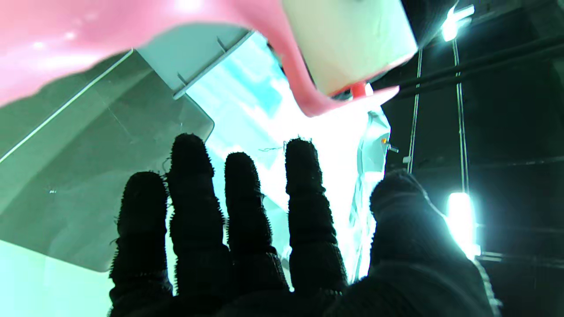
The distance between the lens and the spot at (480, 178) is 227.2 cm.
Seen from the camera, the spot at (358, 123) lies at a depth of 101.4 cm.
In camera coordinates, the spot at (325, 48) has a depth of 8.3 cm.
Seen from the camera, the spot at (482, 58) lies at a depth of 258.8 cm.
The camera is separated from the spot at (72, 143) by 37.9 cm.
